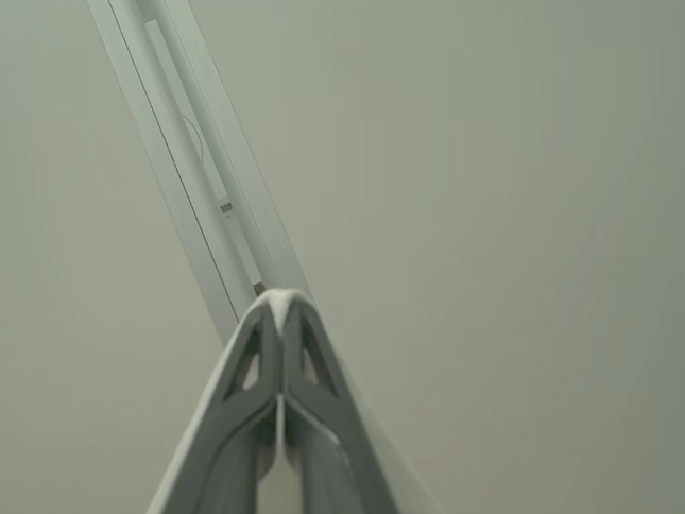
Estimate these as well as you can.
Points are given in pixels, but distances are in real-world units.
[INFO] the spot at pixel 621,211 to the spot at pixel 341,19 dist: 226 millimeters
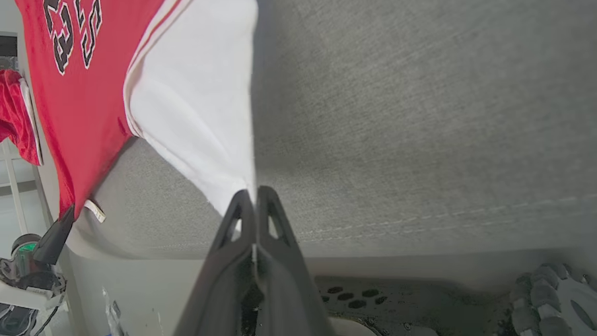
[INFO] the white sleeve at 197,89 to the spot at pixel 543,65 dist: 131 millimeters
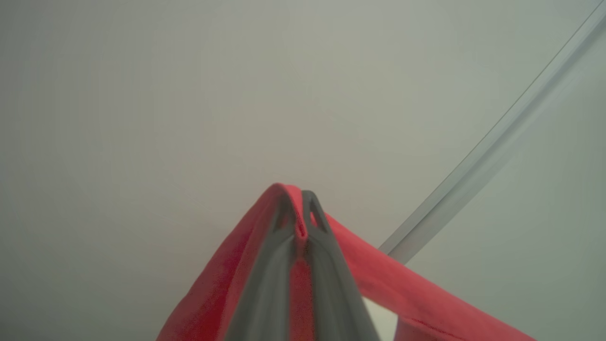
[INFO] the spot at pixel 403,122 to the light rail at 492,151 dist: 198 millimeters
